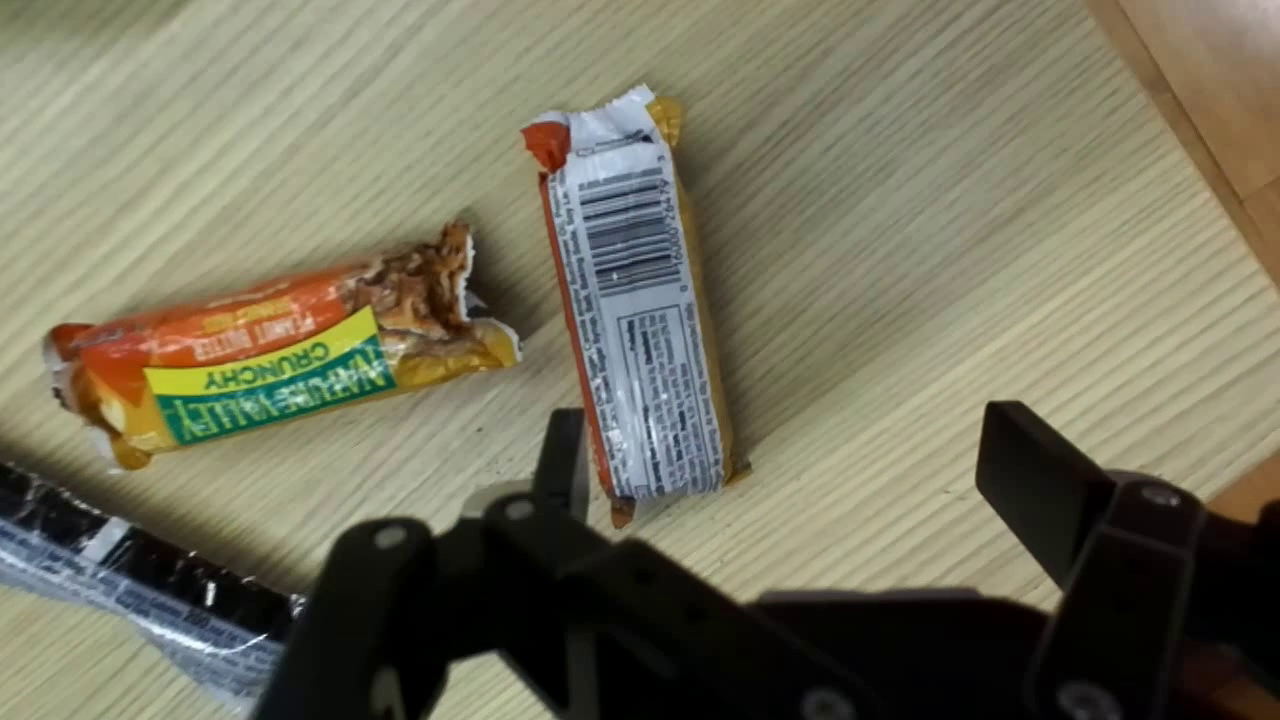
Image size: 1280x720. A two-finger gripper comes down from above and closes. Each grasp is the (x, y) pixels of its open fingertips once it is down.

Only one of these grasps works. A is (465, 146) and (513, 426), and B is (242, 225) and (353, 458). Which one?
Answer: B

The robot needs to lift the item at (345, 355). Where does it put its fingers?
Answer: [[268, 242], [339, 438]]

